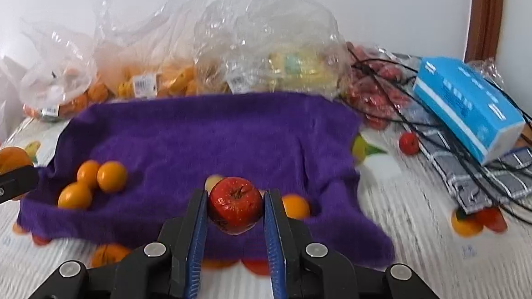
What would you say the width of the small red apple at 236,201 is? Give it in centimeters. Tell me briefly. Looks like 2.3 cm.
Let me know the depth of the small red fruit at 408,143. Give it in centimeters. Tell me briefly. 27.9 cm.
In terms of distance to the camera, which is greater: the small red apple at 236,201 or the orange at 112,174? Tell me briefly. It would be the orange.
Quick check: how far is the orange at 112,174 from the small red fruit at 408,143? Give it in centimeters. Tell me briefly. Approximately 33.3 cm.
